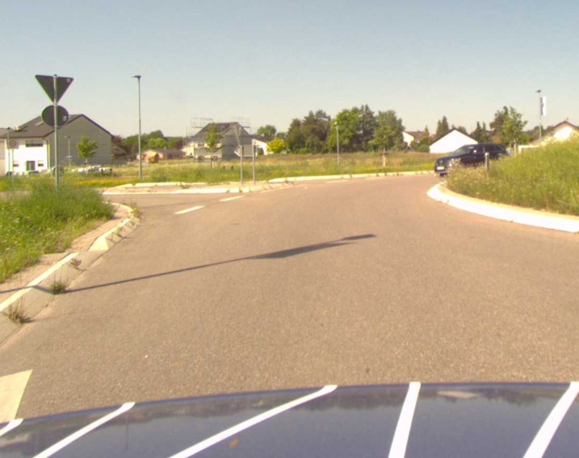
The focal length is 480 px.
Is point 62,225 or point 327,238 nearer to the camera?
point 327,238

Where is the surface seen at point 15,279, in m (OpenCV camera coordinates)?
(-3.12, 0.52, 7.05)

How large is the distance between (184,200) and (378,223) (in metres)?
10.3

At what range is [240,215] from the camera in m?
12.8

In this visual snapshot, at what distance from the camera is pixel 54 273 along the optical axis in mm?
7455

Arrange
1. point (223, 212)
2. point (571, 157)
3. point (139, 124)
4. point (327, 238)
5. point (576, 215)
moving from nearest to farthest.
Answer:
point (576, 215) < point (327, 238) < point (571, 157) < point (223, 212) < point (139, 124)

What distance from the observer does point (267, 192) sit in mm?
19525

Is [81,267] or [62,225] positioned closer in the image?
[81,267]

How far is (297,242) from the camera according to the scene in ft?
28.2

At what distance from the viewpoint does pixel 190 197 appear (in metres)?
19.9

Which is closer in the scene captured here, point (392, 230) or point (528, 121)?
point (392, 230)

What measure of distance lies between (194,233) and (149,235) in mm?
918

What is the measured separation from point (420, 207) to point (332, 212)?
2.20 m

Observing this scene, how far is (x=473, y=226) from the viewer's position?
28.0 ft

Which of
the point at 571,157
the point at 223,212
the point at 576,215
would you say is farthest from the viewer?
the point at 223,212

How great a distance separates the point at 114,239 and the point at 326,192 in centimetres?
939

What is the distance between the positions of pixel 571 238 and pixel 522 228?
3.56 feet

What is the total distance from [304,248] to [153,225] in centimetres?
529

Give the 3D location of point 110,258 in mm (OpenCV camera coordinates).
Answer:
(-2657, 387, 8815)

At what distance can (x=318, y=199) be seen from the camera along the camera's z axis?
1550cm

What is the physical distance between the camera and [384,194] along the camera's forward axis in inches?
613

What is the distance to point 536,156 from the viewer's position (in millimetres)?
12054

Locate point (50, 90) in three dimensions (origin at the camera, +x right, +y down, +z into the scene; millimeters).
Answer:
(-5955, -3712, 14068)
